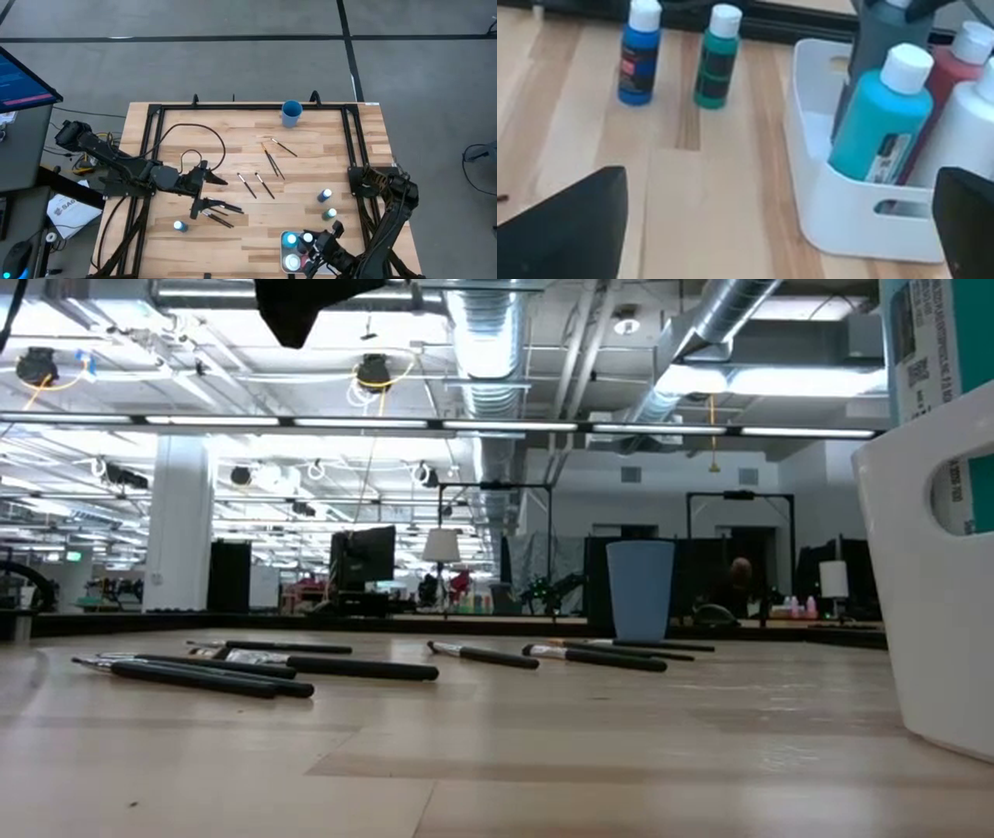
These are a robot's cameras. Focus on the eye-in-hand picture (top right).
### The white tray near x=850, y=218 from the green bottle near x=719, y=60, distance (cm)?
19.6 centimetres

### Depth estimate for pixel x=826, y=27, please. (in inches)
27.4 inches

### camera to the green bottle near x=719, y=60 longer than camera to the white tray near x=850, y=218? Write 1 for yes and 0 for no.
1

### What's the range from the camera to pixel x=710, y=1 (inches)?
25.3 inches

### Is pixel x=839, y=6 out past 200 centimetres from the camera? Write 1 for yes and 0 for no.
0

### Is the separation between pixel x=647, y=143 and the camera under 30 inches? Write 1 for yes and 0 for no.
1

